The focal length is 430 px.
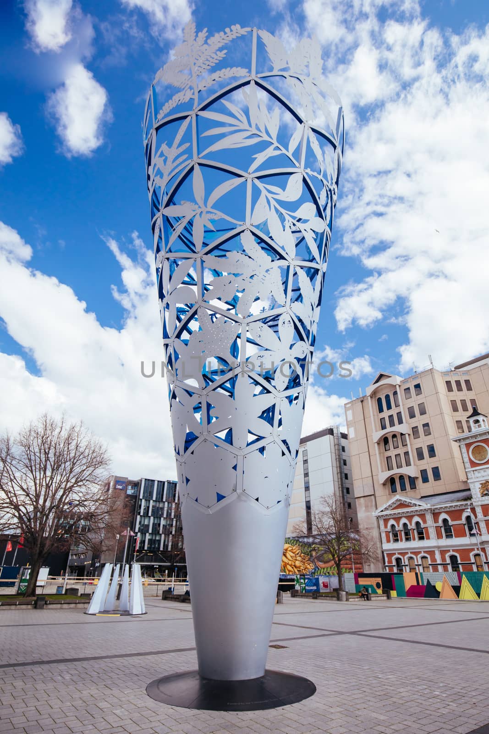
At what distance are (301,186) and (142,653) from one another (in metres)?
9.45

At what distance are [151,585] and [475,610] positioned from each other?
76.6 ft

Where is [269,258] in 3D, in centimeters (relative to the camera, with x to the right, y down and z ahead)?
(40, -173, 684)

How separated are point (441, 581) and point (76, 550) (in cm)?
5420

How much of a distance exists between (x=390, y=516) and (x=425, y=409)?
1418 cm

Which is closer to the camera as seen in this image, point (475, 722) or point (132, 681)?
point (475, 722)

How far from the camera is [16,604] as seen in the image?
19.4m

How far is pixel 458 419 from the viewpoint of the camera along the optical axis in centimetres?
5256

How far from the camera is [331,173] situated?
26.5 ft

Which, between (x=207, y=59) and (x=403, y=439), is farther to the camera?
(x=403, y=439)

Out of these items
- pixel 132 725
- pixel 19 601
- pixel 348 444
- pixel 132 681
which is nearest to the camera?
pixel 132 725

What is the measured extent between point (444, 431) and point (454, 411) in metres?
4.06

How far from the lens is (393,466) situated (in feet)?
181

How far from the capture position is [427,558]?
1674 inches

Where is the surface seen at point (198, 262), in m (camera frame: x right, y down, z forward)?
(-0.74, -1.66, 6.86)

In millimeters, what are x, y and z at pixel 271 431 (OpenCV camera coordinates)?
(394, 960, 6379)

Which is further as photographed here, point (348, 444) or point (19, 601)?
point (348, 444)

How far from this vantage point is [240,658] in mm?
5676

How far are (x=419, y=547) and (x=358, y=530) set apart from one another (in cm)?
838

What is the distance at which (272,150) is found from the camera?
7.12 meters

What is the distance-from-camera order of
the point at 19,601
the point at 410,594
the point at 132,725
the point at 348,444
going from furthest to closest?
the point at 348,444, the point at 410,594, the point at 19,601, the point at 132,725

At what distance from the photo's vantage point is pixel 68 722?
15.1 ft

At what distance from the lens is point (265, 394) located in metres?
6.45
